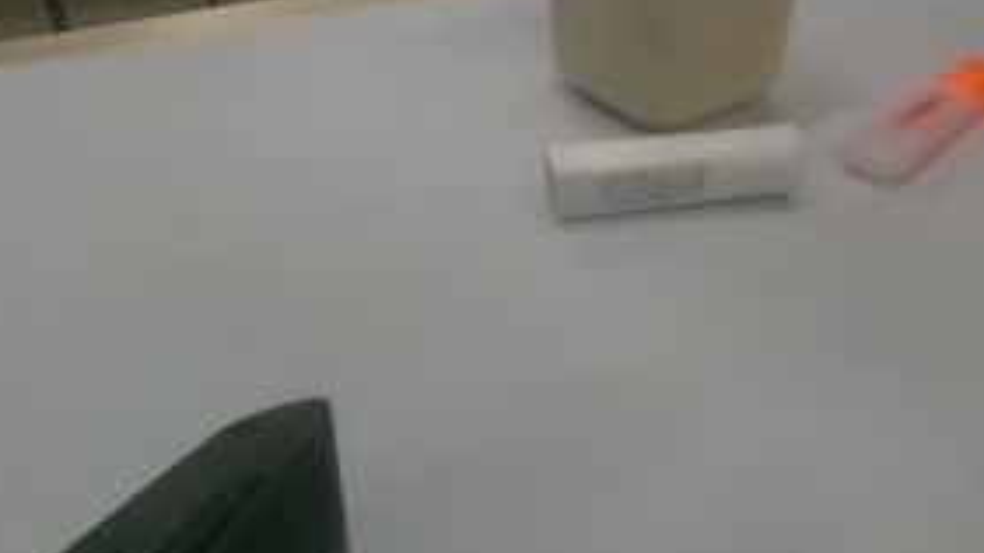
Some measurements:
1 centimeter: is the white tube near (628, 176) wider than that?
Yes
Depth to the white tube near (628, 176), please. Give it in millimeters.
255 millimeters
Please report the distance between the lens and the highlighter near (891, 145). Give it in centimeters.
28.8 centimeters
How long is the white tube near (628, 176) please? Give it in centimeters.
8.7 centimeters
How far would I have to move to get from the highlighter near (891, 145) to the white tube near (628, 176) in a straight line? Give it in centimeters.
10.8 centimeters
